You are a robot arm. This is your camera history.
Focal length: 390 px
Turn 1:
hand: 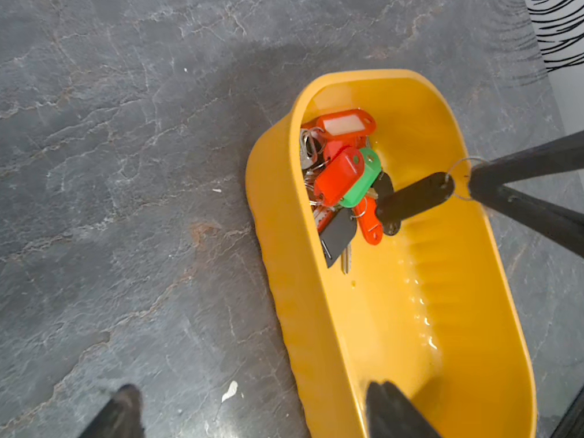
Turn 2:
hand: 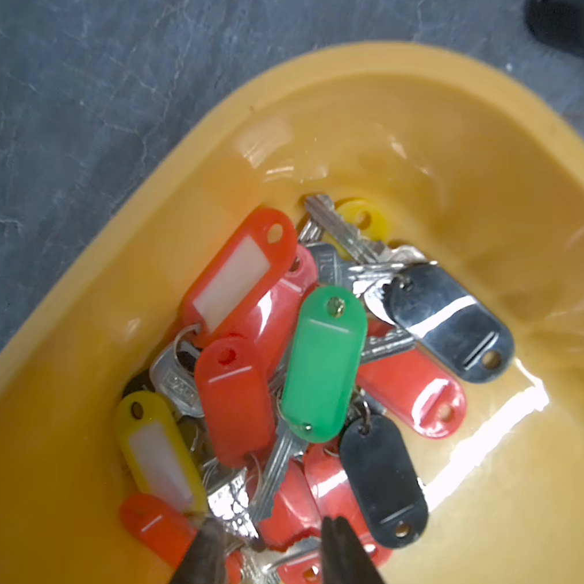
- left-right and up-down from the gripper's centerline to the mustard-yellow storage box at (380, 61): right by 0.8 inches, up by 3.7 inches
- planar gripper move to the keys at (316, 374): right by 0.5 inches, up by 0.7 inches
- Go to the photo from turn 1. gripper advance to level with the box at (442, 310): 6.3 inches
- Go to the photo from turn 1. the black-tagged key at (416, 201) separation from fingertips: 8.2 inches
